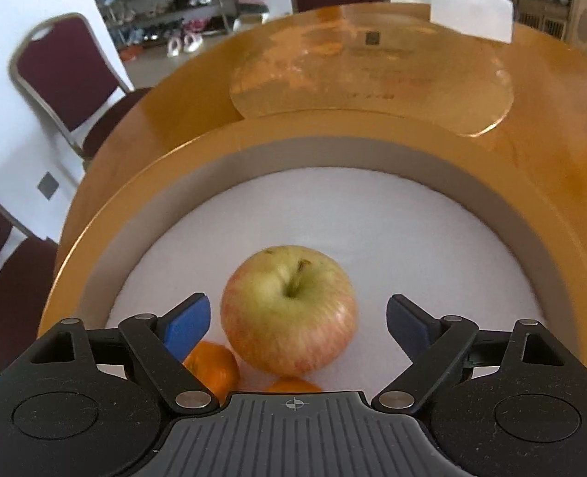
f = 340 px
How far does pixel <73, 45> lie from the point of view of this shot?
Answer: 99.9cm
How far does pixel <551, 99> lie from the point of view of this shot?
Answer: 36.9cm
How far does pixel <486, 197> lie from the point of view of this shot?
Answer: 23.7cm
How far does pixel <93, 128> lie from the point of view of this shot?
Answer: 110.5cm
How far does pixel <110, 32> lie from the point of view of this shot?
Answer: 258.8cm
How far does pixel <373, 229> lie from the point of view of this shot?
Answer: 27.4cm
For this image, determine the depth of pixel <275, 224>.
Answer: 29.4cm
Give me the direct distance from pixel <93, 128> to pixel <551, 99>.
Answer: 137.8cm
